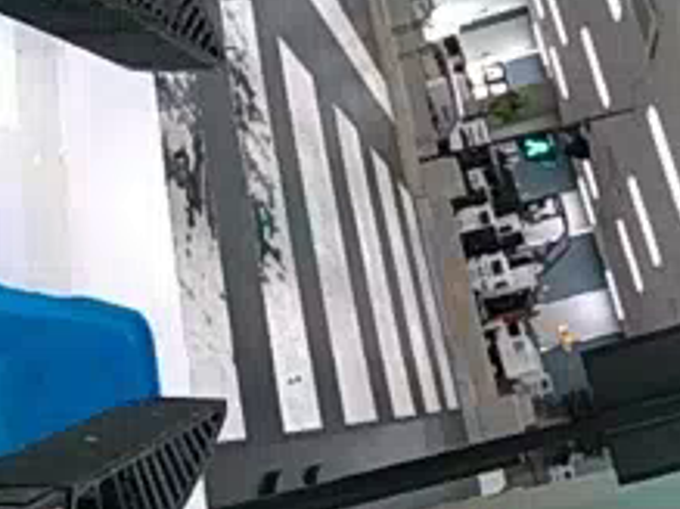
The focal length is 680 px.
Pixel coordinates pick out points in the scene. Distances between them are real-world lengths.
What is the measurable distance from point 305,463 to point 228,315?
30.06 inches

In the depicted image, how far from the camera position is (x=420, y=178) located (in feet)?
23.643

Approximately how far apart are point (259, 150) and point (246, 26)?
0.750 meters

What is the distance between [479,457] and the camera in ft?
5.276

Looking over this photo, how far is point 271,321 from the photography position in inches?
113.90

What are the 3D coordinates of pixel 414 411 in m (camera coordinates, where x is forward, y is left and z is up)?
(4.803, -0.542, -1.112)

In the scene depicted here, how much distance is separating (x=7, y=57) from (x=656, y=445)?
1537 millimetres

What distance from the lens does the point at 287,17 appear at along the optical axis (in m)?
4.320

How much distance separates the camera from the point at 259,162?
126.38 inches

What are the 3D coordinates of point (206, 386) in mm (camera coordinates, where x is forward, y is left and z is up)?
(2295, 414, -424)

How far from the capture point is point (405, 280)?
5.604m

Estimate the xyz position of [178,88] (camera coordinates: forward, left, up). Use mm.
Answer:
(2639, 587, 624)

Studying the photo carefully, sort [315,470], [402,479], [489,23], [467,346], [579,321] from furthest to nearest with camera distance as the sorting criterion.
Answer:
[579,321], [489,23], [467,346], [315,470], [402,479]

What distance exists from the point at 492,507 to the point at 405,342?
2.528m

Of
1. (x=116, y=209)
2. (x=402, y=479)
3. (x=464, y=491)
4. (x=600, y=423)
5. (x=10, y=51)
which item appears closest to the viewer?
(x=10, y=51)

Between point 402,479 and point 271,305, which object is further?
point 271,305

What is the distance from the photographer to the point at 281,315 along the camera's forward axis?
3004mm

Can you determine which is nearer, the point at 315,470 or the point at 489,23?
the point at 315,470

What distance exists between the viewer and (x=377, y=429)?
3909 millimetres

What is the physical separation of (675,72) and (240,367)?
4.746 m

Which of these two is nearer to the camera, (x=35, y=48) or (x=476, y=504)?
(x=35, y=48)

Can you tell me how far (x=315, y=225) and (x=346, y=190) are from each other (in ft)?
2.860

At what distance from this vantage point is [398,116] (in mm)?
7228
